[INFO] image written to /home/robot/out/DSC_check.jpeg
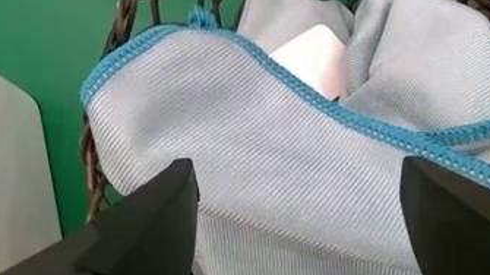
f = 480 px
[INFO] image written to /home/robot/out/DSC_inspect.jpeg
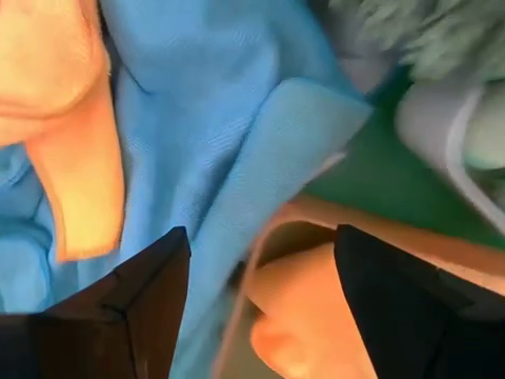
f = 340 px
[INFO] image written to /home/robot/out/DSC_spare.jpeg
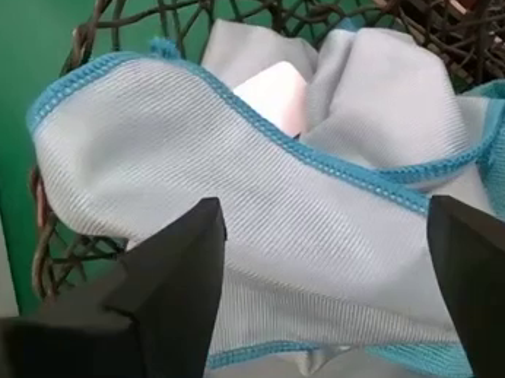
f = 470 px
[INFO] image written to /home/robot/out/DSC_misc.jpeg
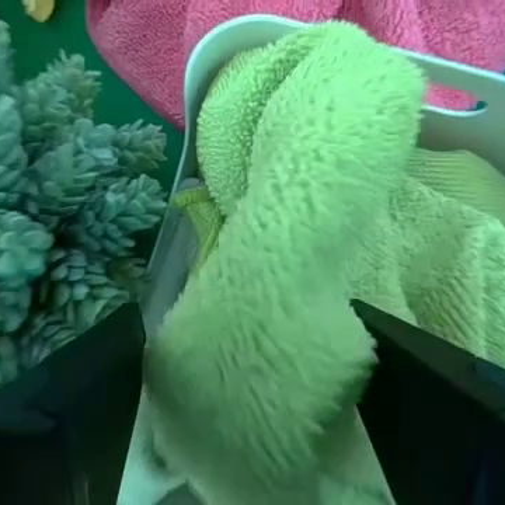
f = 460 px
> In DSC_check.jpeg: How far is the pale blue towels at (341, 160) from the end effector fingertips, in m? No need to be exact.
Looks like 0.06 m.
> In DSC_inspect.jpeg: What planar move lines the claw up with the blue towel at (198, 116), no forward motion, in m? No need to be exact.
Approximately 0.03 m left and 0.03 m up.
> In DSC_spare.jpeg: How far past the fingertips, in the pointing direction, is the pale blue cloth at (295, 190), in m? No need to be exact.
Something like 0.05 m.
